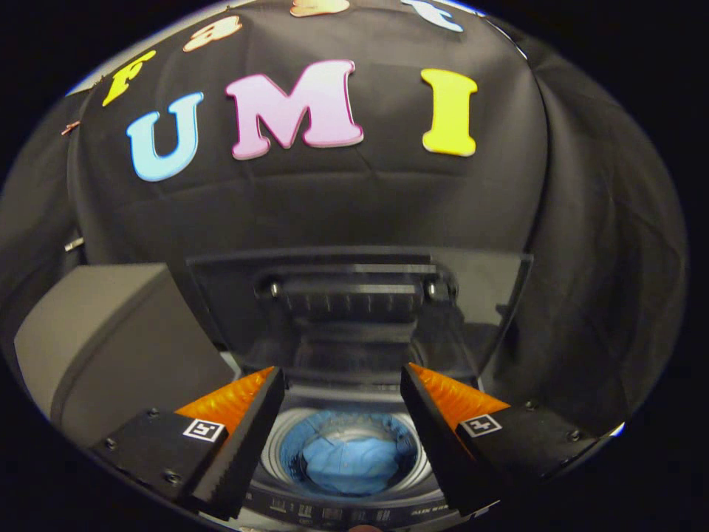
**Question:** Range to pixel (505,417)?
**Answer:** 2.4 inches

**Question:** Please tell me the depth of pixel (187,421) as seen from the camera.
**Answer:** 2.2 inches

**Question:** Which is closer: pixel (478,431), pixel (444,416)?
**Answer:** pixel (478,431)

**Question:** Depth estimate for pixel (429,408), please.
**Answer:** 3.4 inches

